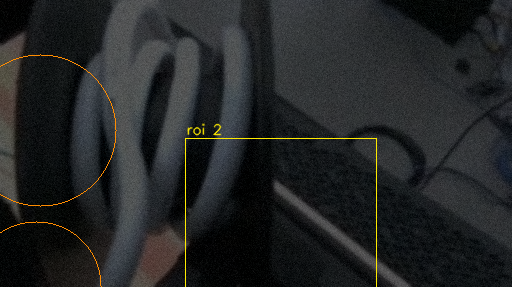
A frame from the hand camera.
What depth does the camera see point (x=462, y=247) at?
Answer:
roughly 0.587 meters
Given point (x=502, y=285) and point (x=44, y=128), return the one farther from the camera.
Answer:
point (x=502, y=285)
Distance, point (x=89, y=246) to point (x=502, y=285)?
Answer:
roughly 0.608 meters
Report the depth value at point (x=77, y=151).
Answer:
roughly 0.082 meters
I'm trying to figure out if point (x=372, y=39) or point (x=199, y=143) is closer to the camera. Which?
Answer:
point (x=199, y=143)
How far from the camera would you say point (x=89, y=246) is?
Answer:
roughly 0.092 meters
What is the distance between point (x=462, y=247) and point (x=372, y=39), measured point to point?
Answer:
roughly 1.538 meters
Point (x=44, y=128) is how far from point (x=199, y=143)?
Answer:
roughly 0.030 meters
